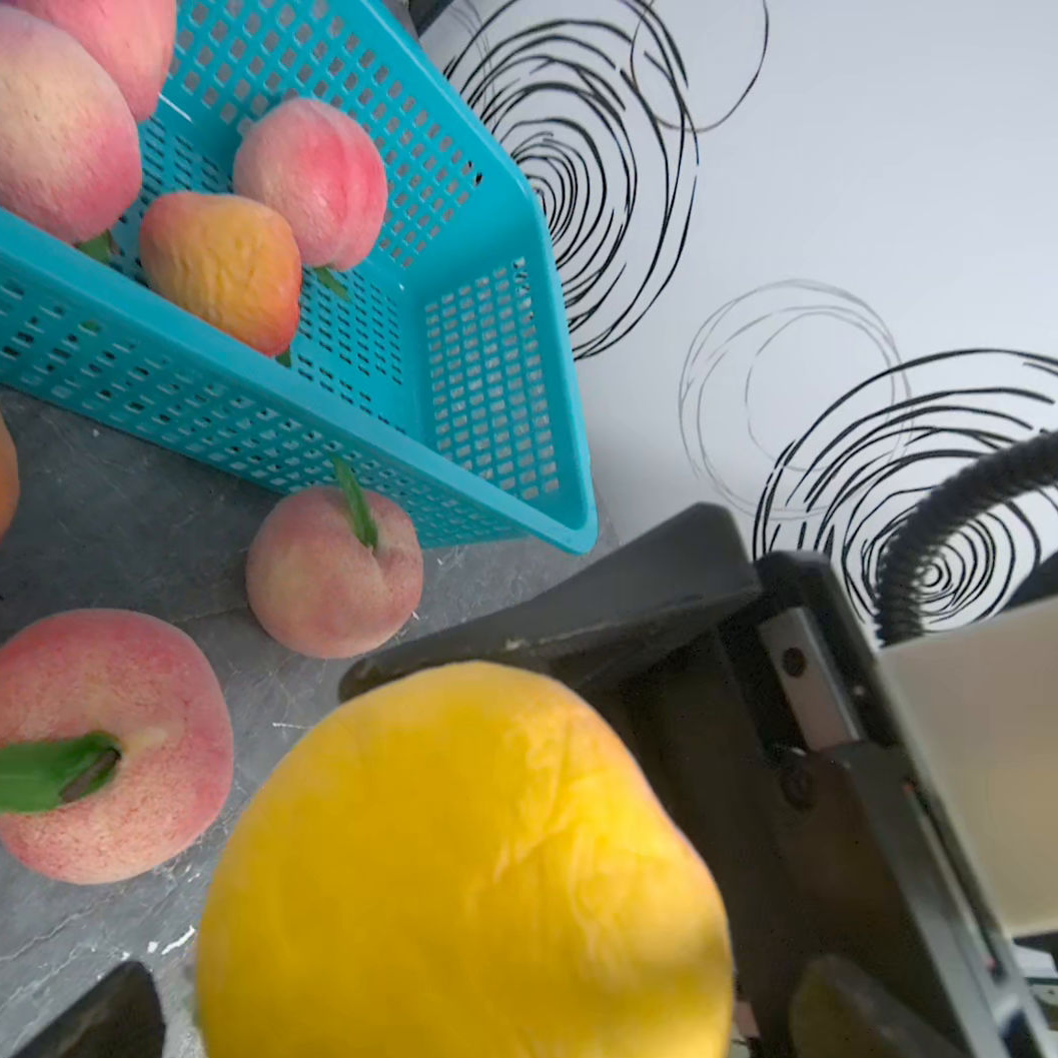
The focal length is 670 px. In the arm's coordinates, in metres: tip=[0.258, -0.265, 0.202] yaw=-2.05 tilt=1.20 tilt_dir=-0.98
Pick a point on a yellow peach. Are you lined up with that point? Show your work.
Yellow peach: pixel (457, 937)
Where the gripper would land if lowered vertically: (476, 987)
Offset right in the image ≈ -0.021 m
Offset up in the image ≈ 0.005 m
Image right, in the arm's axes = (cos(yaw), sin(yaw)) = (cos(-2.05), sin(-2.05)) = (-0.461, -0.887)
Image up, in the arm's axes = (-sin(yaw), cos(yaw)) = (0.887, -0.461)
Move = offset right × image right + offset up × image up = -0.021 × (-0.461, -0.887) + 0.005 × (0.887, -0.461) = (0.014, 0.016) m
Goal = tip + move = (0.258, -0.265) + (0.014, 0.016) = (0.272, -0.249) m
Distance to move = √(0.014² + 0.016²) = 0.021 m
Lined up (within 0.02 m)? 0.021 ≥ 0.02, so no
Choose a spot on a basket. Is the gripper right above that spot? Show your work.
Basket: pixel (186, 396)
Where the gripper would land if lowered vertically: (476, 987)
Offset right in the image ≈ -0.008 m
Offset up in the image ≈ 0.182 m
Image right, in the arm's axes = (cos(yaw), sin(yaw)) = (cos(-2.05), sin(-2.05)) = (-0.461, -0.887)
Image up, in the arm's axes = (-sin(yaw), cos(yaw)) = (0.887, -0.461)
Move = offset right × image right + offset up × image up = -0.008 × (-0.461, -0.887) + 0.182 × (0.887, -0.461) = (0.165, -0.077) m
Goal = tip + move = (0.258, -0.265) + (0.165, -0.077) = (0.423, -0.342) m
Distance to move = √(0.165² + (-0.077)²) = 0.182 m
Lined up (within 0.02 m)? 0.182 ≥ 0.02, so no
